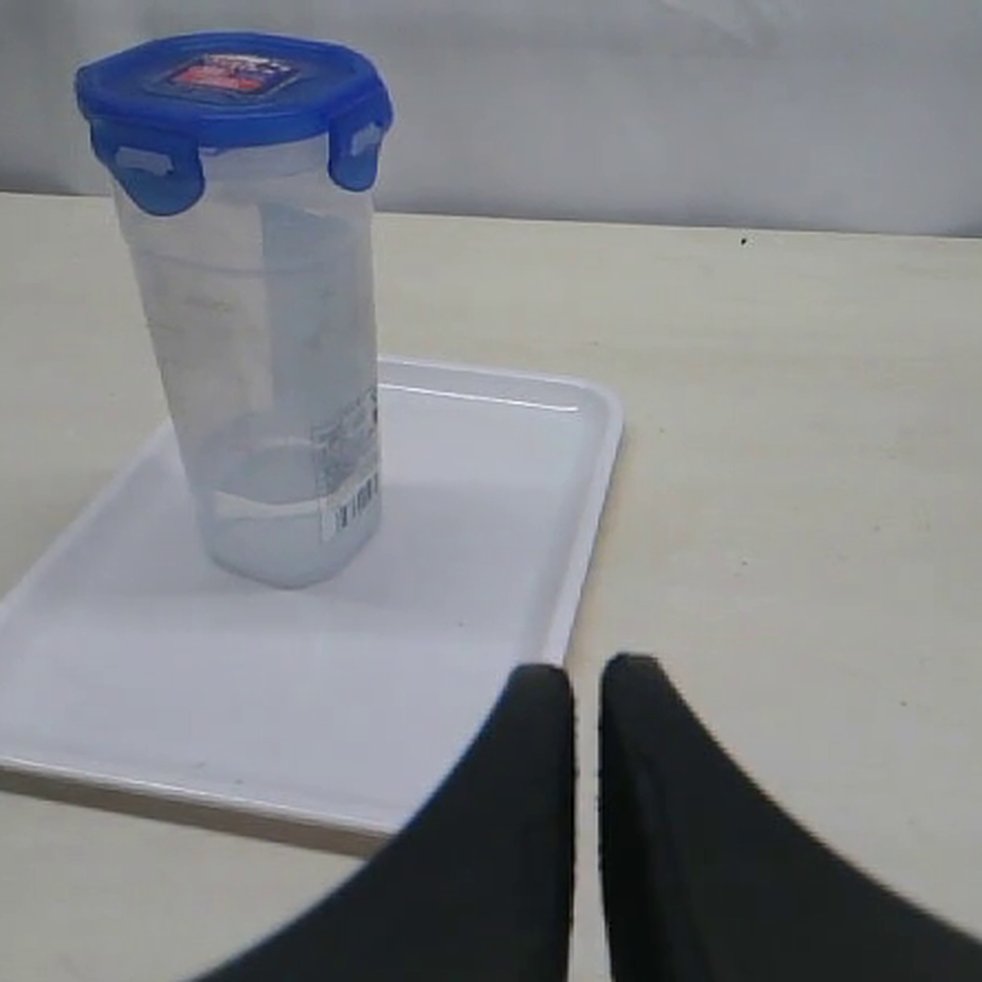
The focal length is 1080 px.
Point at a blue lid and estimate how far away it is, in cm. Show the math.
Position in the image: (171, 98)
Opposite edges: (90, 136), (386, 99)
Apparent size = √((386 − 90)² + (136 − 99)²) = 298 px
Real size ≈ 8.0 cm
Distance = focal length × real size ÷ apparent size = 1080 × 8.0 ÷ 298 = 29.0 cm
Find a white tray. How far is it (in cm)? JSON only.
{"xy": [135, 667], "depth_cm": 37.0}
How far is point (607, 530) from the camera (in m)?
0.439
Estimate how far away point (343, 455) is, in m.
0.378
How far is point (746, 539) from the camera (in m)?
0.436
